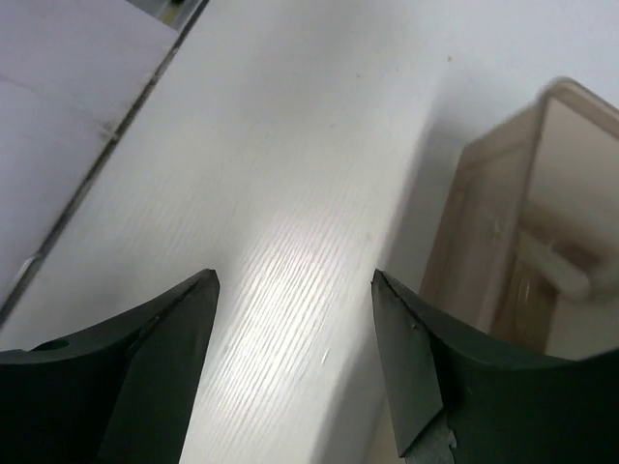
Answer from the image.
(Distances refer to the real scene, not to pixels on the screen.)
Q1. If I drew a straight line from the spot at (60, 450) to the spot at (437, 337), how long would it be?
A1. 7.5 centimeters

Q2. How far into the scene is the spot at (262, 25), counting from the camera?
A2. 31.1 centimeters

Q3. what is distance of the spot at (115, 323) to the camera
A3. 9.2 centimeters

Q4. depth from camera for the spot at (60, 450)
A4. 6.3 centimeters

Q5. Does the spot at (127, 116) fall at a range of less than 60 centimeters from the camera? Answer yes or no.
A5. yes

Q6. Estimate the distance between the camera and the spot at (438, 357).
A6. 7.7 centimeters

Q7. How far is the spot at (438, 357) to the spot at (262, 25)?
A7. 31.4 centimeters

